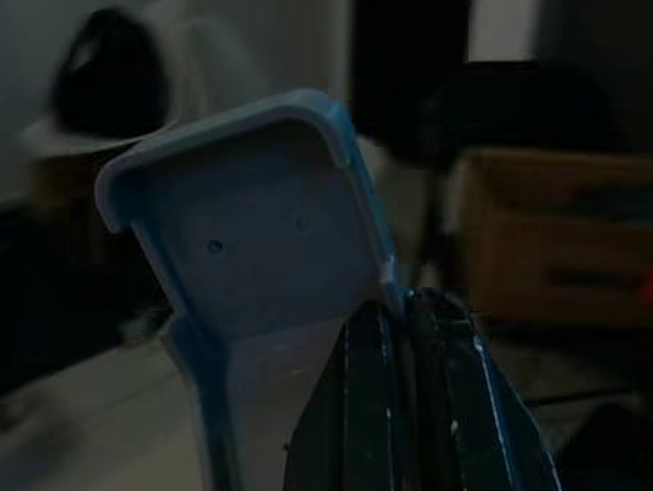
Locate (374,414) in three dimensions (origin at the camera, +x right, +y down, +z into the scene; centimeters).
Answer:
(0.6, 2.1, 7.5)

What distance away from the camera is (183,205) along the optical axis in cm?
12.5

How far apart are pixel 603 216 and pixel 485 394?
0.890 m

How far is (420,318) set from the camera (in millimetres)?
96

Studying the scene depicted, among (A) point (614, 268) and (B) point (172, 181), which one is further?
(A) point (614, 268)

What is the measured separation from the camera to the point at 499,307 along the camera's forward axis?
952mm

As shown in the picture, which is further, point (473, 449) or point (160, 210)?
point (160, 210)

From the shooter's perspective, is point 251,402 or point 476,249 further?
point 476,249

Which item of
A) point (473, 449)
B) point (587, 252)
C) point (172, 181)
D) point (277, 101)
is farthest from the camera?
point (587, 252)

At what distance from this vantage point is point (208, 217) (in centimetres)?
12.4

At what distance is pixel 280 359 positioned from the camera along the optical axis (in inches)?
5.22

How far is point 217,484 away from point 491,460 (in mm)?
78

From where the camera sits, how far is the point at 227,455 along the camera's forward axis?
5.18 inches

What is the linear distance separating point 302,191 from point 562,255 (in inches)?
34.00

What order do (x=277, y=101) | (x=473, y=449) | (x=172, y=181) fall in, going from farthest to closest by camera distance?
(x=172, y=181) > (x=277, y=101) > (x=473, y=449)

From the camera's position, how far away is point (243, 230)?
123mm

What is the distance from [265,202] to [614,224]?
2.836 ft

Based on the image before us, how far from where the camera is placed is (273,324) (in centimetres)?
13.3

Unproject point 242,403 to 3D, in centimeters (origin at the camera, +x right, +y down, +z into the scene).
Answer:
(-1.8, 3.5, 13.5)

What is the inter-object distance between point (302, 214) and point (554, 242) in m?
0.847

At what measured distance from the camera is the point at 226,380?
13.7 cm

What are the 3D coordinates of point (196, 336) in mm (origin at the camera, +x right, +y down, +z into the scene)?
(-29, 20, 136)
